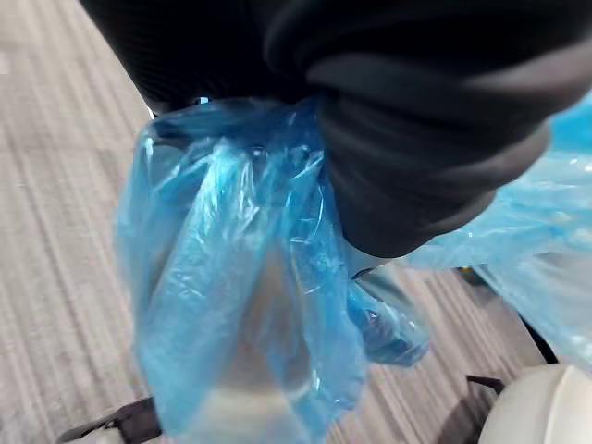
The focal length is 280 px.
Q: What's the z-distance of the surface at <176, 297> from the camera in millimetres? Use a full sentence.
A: As far as I can tell, the surface at <176, 297> is 78 millimetres from the camera.
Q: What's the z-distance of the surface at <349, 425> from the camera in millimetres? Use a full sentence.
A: As far as I can tell, the surface at <349, 425> is 712 millimetres from the camera.
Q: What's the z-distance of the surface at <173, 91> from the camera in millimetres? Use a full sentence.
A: As far as I can tell, the surface at <173, 91> is 67 millimetres from the camera.
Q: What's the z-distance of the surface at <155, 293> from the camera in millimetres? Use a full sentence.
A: As far as I can tell, the surface at <155, 293> is 80 millimetres from the camera.
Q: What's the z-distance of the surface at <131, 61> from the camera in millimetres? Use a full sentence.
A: As far as I can tell, the surface at <131, 61> is 61 millimetres from the camera.
